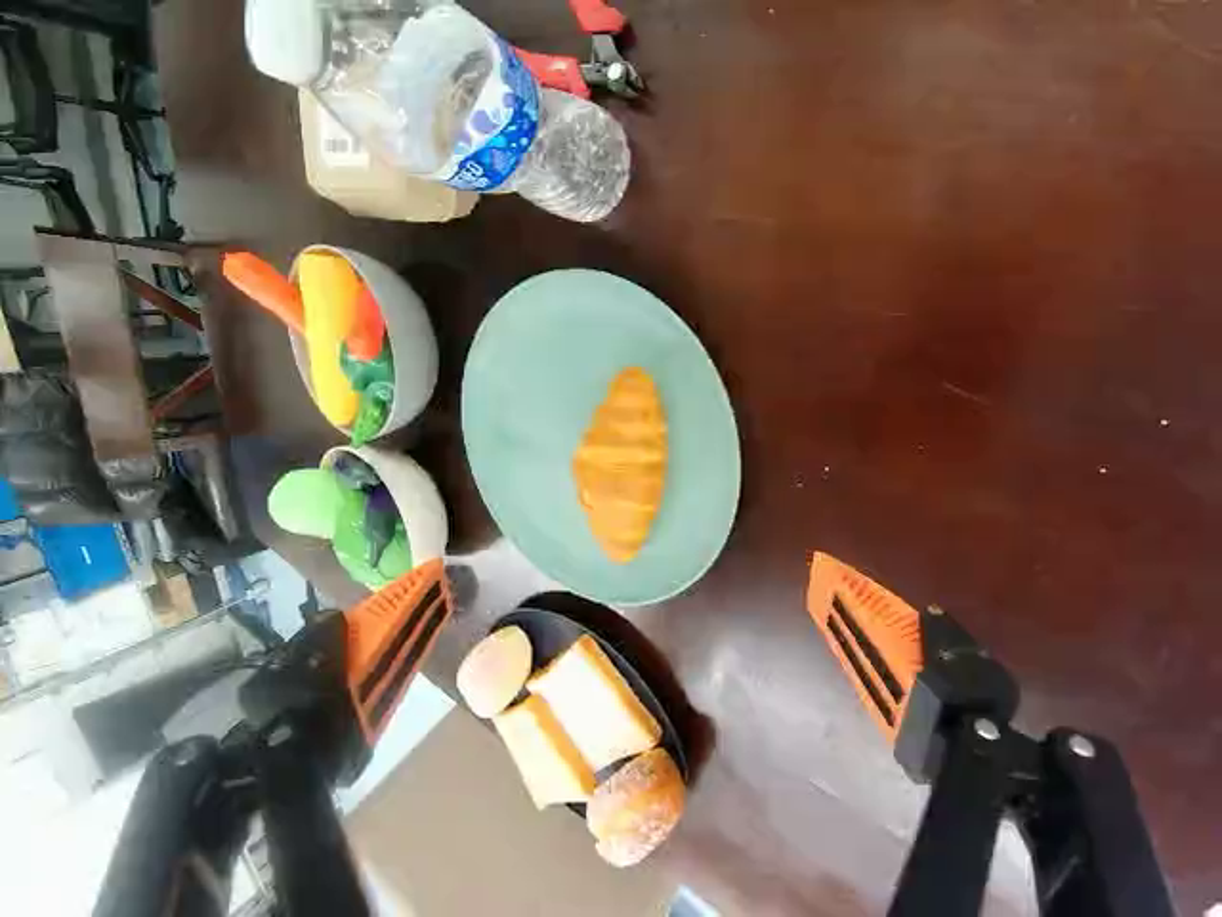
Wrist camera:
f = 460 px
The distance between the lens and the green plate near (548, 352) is 34.0 cm.
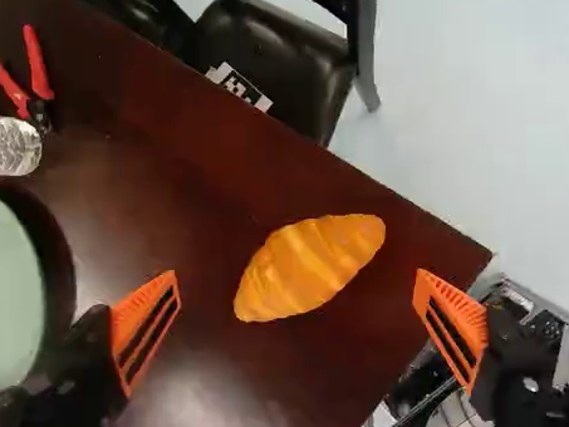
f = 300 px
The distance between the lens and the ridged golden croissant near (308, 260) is 21.8 cm.
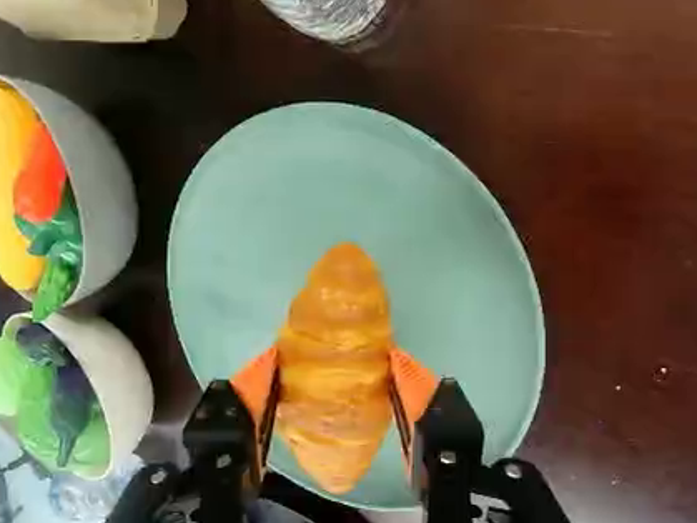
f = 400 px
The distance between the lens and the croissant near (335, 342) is 17.2 cm.
